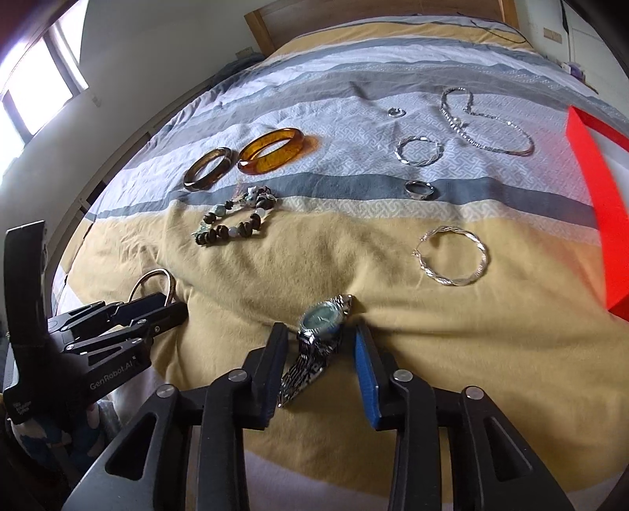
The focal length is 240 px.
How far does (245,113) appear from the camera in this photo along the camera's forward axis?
38.1 cm

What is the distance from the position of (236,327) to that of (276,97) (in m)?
0.44

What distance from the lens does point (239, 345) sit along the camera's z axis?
0.12 metres

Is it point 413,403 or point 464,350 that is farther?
point 464,350

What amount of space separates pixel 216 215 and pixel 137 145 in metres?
1.54

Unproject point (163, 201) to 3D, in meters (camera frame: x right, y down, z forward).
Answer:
(-0.214, -0.091, 0.273)

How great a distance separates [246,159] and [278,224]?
0.401 ft

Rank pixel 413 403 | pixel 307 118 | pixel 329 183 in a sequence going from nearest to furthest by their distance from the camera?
pixel 413 403
pixel 329 183
pixel 307 118

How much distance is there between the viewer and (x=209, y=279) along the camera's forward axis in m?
0.15

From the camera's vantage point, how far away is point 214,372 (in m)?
0.11

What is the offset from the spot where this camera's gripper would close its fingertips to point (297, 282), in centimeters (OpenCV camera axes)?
(-1.4, -2.8, 0.1)

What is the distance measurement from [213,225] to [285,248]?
3.21 inches

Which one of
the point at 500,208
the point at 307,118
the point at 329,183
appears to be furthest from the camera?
the point at 307,118

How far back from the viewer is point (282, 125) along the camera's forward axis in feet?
0.87

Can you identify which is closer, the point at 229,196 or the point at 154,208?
the point at 229,196

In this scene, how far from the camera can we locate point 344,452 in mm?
80

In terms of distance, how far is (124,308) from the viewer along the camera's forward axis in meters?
0.15

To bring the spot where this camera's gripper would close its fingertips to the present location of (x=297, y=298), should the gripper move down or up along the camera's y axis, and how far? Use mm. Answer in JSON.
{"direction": "up", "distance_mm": 21}

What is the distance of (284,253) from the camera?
144 millimetres

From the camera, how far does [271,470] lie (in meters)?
0.08

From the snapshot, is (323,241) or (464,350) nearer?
(464,350)

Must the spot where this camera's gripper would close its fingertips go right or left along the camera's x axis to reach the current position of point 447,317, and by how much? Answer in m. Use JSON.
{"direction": "right", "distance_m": 0.056}

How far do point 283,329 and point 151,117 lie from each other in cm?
177.7

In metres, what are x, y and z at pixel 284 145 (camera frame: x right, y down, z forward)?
(-0.034, -0.114, 0.205)

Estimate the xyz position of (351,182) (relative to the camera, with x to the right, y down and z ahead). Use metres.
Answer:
(0.022, -0.061, 0.165)

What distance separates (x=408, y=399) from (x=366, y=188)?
13.4 cm

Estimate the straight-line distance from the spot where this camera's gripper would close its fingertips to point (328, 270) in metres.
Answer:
0.04
